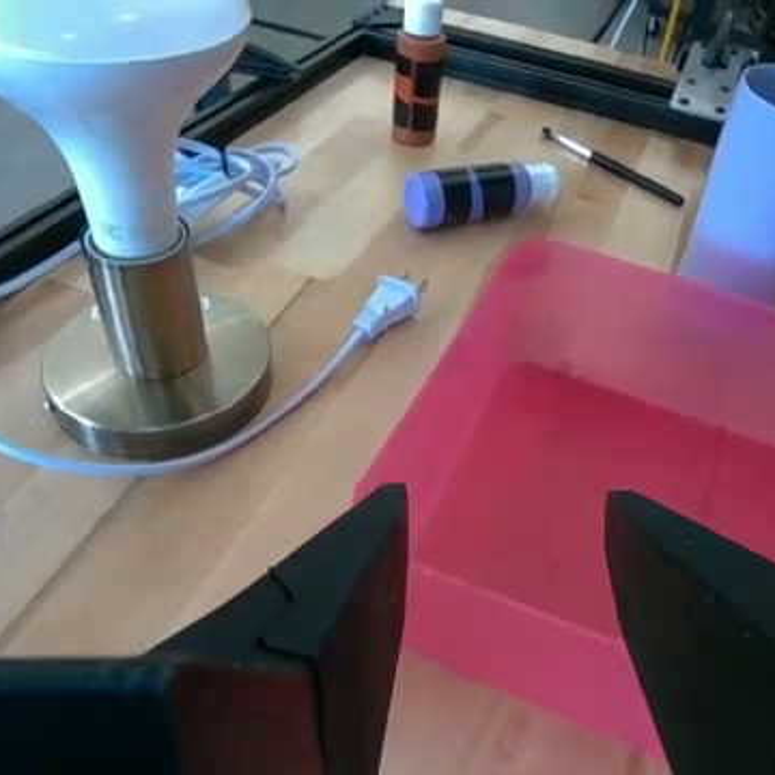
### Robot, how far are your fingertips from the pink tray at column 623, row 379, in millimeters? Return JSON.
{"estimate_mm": 252}

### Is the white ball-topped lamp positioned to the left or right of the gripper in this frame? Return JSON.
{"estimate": "left"}

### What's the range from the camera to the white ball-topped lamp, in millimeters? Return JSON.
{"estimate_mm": 186}

